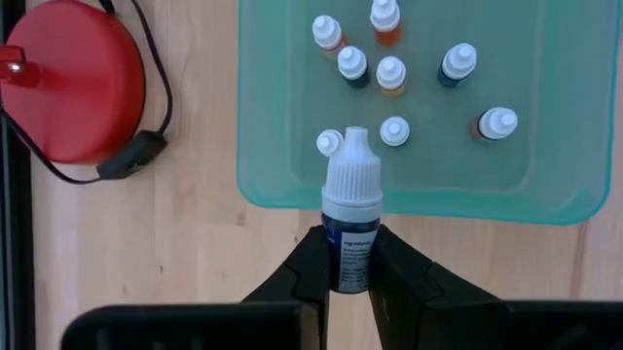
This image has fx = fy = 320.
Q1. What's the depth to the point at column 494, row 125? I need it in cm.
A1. About 17.7 cm.

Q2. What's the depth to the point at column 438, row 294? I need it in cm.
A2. About 6.0 cm.

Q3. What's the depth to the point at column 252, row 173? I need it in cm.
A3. About 26.3 cm.

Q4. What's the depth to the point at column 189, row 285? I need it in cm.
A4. About 29.2 cm.

